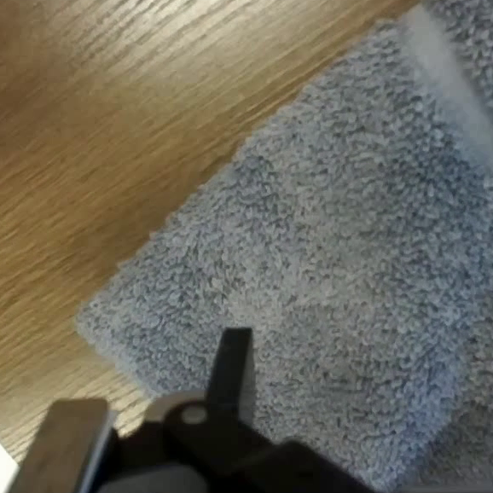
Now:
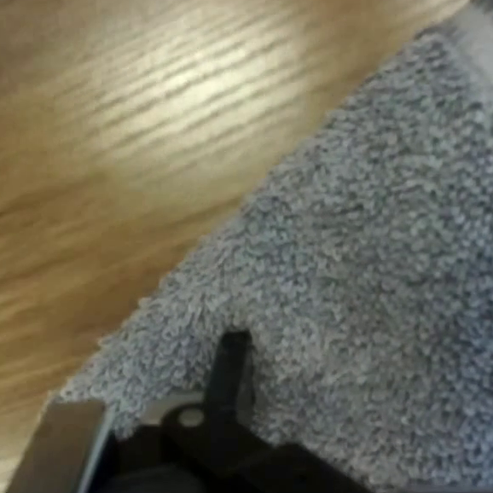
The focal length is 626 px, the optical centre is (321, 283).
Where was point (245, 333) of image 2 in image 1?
moved
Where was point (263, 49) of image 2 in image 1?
out of view
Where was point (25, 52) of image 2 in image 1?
out of view
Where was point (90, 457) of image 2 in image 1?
on the gripper
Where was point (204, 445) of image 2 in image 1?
on the gripper
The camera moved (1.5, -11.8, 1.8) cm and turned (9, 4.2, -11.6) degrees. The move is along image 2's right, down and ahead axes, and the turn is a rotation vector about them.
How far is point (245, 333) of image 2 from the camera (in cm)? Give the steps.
In image 1: it moved, so can't triangulate
Depth: about 15.4 cm
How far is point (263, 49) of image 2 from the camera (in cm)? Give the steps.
In image 1: out of view, so can't triangulate
Depth: about 15.2 cm
